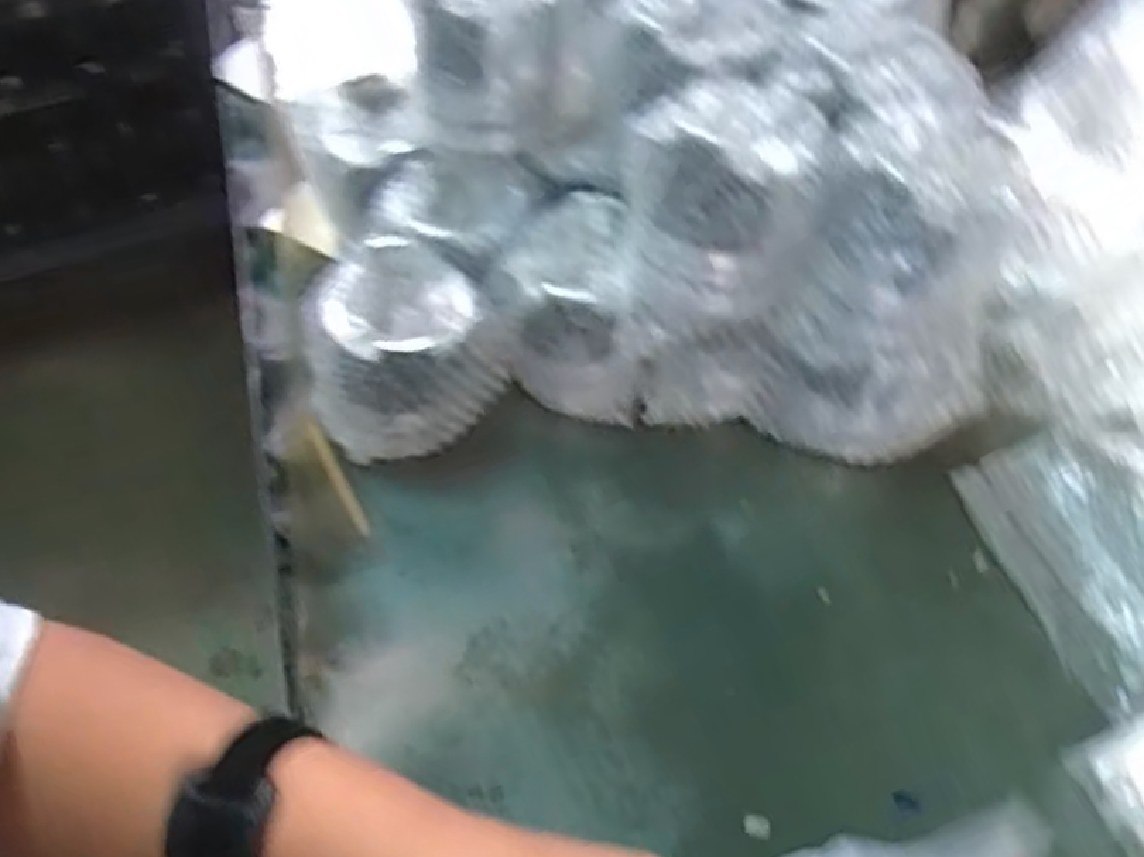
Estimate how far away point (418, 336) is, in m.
0.664
